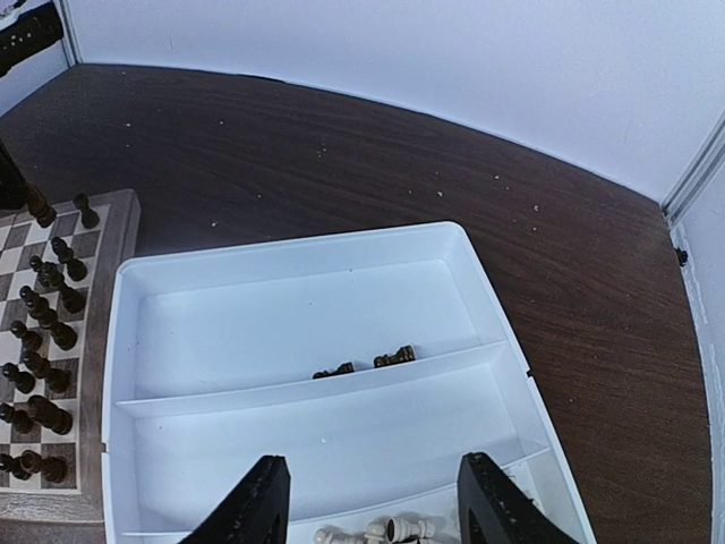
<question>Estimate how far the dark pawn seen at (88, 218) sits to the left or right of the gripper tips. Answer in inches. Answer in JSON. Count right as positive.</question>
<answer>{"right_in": -9.8}</answer>
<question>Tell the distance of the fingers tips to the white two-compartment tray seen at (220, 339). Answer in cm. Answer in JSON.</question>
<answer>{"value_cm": 20.0}</answer>
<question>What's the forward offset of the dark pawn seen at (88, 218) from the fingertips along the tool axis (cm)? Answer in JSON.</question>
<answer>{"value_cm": 20.6}</answer>
